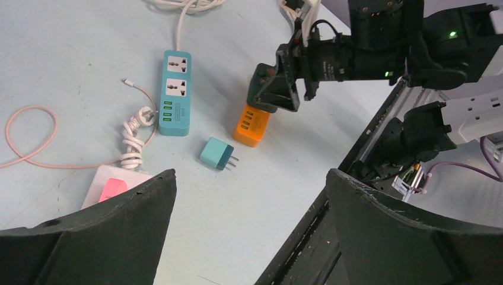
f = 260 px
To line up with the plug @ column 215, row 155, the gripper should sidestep left.
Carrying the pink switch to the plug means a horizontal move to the right in the frame.
